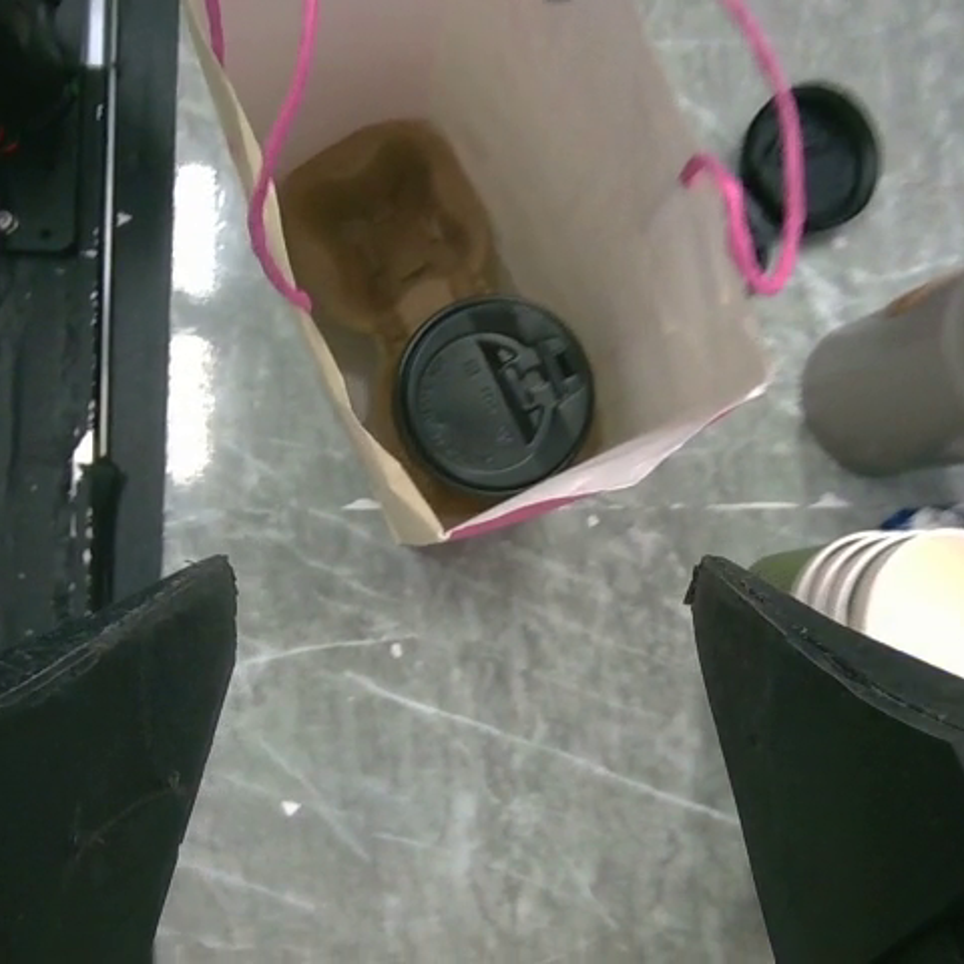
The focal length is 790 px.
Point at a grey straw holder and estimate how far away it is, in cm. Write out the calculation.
Location: (900, 396)
Opposite edges: (890, 304), (948, 465)
Apparent span = sqrt((948 - 890)**2 + (465 - 304)**2) = 171 px
True span ~ 9.7 cm
Depth = focal length * true span / apparent span = 790 * 9.7 / 171 = 44.8 cm
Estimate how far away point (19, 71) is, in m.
0.409
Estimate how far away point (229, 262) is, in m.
0.473
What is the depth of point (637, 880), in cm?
47.7
